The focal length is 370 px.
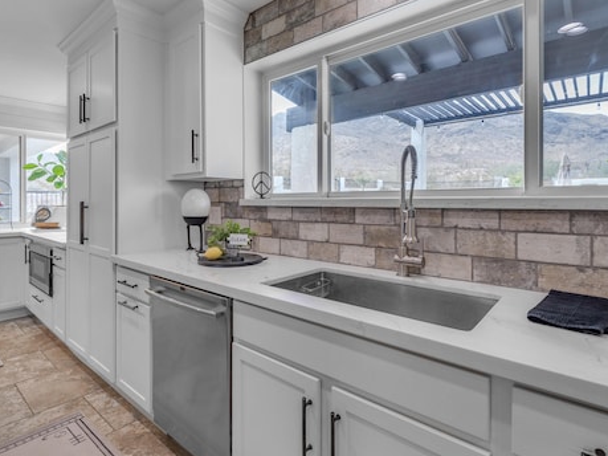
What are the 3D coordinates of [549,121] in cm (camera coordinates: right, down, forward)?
(98, -43, 149)

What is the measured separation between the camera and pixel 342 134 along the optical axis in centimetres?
214

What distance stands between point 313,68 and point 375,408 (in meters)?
1.90

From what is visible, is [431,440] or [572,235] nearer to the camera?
[431,440]

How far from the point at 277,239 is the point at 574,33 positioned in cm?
173

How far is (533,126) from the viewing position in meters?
1.51

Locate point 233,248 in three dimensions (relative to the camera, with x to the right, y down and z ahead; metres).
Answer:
(-0.39, 0.11, 2.06)

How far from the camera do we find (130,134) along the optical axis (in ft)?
7.44

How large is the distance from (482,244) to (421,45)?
1038mm

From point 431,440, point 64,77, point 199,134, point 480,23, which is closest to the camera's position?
point 431,440

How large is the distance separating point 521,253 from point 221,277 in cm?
122

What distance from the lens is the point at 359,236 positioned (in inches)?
76.4

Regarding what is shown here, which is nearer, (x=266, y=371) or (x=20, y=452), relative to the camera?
(x=266, y=371)

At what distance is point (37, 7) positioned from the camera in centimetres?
219

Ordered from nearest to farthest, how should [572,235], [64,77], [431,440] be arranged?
[431,440]
[572,235]
[64,77]

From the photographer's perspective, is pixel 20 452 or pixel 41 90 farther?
pixel 41 90

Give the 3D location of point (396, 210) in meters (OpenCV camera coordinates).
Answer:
(0.44, -0.09, 1.80)

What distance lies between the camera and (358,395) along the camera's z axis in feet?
3.72

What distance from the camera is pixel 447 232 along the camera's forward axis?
1656 mm

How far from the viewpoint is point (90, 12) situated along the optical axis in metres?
2.27

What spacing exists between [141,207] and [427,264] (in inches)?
69.1

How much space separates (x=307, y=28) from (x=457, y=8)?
78cm

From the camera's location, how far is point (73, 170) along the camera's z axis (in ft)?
8.83
